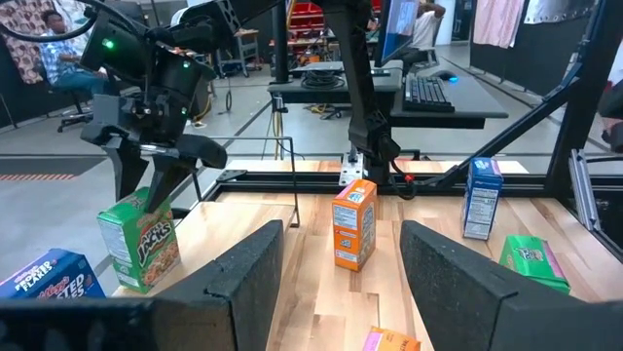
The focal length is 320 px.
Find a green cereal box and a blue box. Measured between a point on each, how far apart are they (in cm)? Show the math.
Green cereal box: pixel (137, 232), depth: about 39.8 cm
Blue box: pixel (485, 180), depth: about 49.0 cm
Difference across the image: about 49.5 cm
Depth difference = 49.0 - 39.8 = 9.2 cm
Straight-line distance = sqrt(difference across the image^2 + depth difference^2) = sqrt(49.5^2 + 9.2^2) = 50.3 cm
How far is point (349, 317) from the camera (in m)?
0.417
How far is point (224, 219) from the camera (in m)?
0.564
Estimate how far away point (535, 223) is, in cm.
56.8
